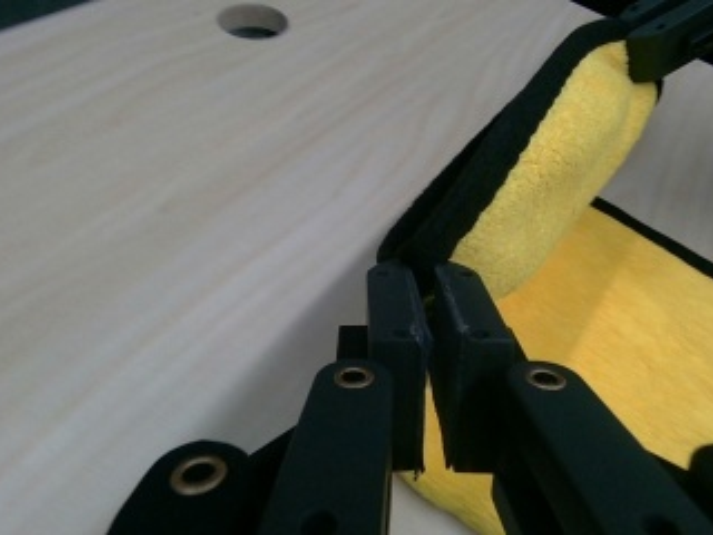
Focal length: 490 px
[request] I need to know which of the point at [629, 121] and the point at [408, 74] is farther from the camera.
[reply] point at [408, 74]
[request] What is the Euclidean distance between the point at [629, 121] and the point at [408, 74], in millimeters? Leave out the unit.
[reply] 178
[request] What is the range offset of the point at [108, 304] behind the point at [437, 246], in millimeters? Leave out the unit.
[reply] 77
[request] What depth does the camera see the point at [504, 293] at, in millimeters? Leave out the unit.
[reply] 160
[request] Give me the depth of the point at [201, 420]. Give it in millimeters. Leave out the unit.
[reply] 183
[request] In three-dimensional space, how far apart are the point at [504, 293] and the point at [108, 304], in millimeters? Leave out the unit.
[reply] 161
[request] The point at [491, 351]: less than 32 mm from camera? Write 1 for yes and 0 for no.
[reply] 0
